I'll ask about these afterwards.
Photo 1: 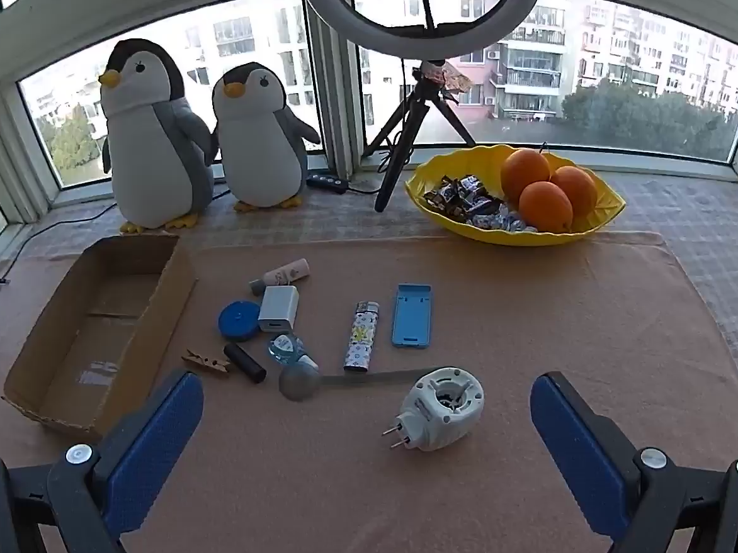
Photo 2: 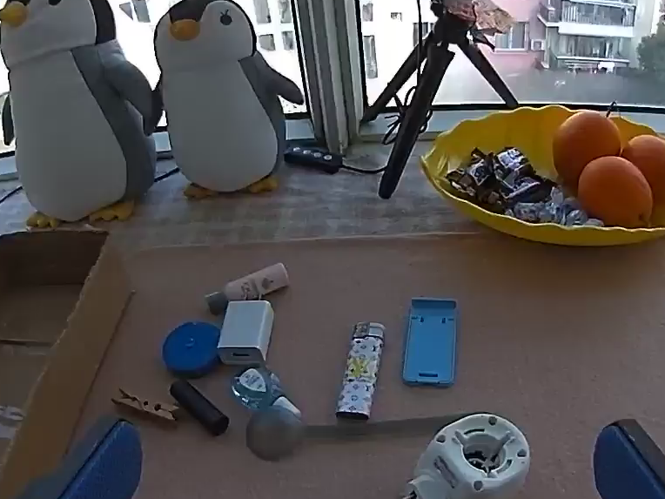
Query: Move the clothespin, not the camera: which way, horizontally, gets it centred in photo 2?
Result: Right
